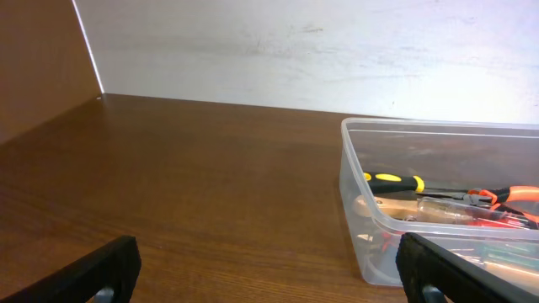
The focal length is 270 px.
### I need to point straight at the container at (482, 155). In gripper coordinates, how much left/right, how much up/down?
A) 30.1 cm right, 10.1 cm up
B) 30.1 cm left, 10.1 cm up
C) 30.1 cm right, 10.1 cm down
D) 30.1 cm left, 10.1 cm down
C

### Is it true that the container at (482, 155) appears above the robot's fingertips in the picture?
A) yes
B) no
A

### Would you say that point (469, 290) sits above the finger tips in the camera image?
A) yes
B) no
B

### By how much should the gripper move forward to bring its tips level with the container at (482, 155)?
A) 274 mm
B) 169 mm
A

